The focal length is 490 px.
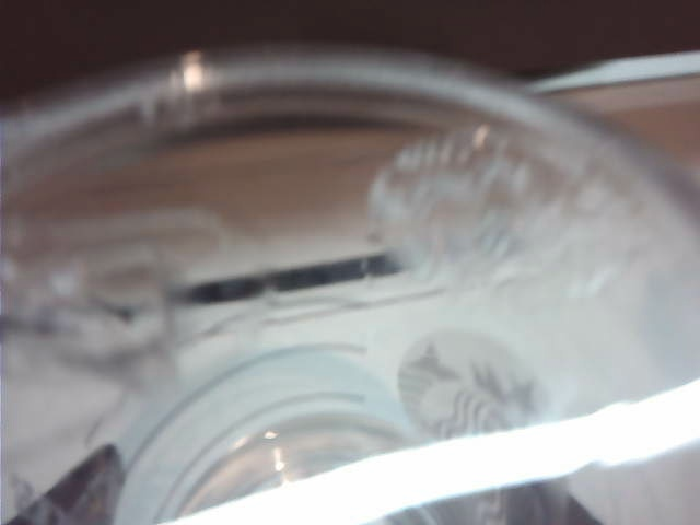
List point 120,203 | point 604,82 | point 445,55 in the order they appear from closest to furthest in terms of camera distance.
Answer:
point 120,203
point 445,55
point 604,82

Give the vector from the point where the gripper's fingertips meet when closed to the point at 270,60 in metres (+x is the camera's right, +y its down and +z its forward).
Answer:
(-0.041, -0.153, 0.188)

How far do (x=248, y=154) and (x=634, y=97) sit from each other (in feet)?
0.860

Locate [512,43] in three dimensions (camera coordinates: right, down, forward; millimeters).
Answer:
(95, -137, 309)

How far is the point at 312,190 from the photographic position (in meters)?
0.289

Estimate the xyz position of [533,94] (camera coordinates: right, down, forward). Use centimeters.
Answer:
(11.9, -11.6, 34.1)

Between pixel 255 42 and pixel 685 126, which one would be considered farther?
pixel 685 126

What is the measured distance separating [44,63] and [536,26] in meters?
0.277

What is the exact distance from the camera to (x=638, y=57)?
1.116 ft

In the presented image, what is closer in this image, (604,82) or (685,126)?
(685,126)

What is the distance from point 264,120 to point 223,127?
0.025 metres

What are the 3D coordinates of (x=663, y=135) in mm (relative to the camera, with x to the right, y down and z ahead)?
(186, -79, 305)

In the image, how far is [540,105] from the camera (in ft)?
1.080

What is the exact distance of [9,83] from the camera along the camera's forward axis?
0.259 metres

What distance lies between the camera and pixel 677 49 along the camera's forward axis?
1.122 ft

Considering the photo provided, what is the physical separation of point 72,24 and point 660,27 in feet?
1.144

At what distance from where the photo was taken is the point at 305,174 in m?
0.296

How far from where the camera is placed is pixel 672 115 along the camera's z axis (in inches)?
12.70

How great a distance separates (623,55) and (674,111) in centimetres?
5.0

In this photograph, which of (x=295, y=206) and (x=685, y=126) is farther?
(x=685, y=126)

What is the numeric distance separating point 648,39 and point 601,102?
5.0 centimetres

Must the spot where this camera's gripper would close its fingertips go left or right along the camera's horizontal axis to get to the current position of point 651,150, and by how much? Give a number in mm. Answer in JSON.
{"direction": "right", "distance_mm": 181}

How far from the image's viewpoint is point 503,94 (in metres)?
0.331

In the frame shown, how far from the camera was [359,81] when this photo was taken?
0.306 m

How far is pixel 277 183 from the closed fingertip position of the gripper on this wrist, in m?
0.217

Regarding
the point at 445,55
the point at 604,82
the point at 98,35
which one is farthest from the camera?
the point at 604,82
